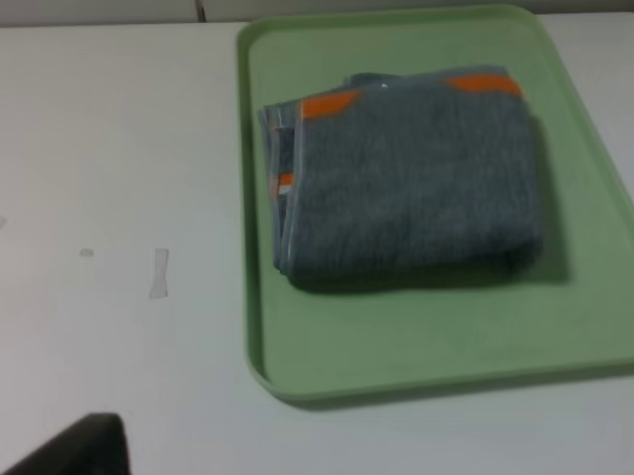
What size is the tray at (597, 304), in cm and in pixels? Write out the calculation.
True size ≈ 25.4 cm
Opposite edges: (244, 211), (622, 187)
Size in pixels = √((622 − 244)² + (211 − 187)²) = 379 px
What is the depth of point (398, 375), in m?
0.413
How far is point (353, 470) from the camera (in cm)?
38.2
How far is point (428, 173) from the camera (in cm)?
46.0
